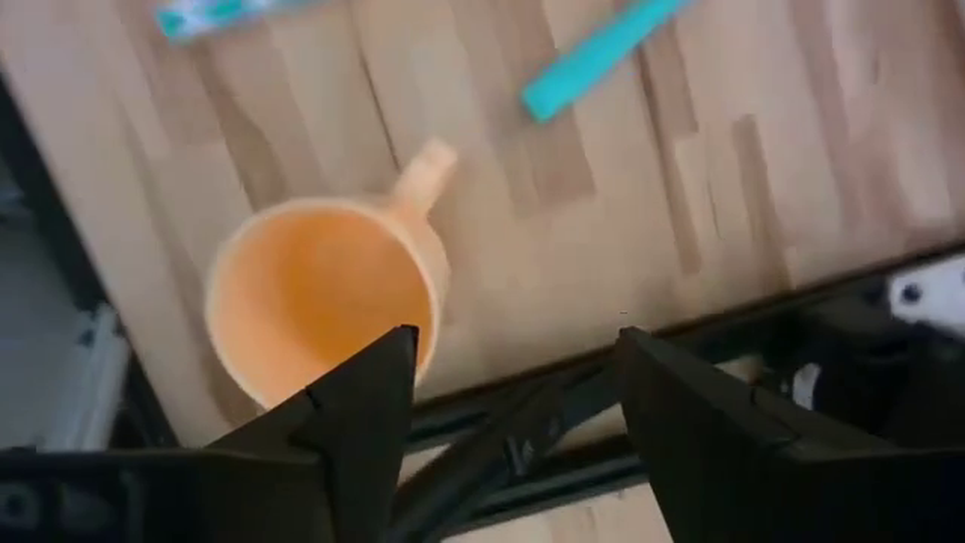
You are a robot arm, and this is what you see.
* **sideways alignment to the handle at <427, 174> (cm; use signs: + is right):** -3.8
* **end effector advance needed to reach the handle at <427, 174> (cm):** 16.1
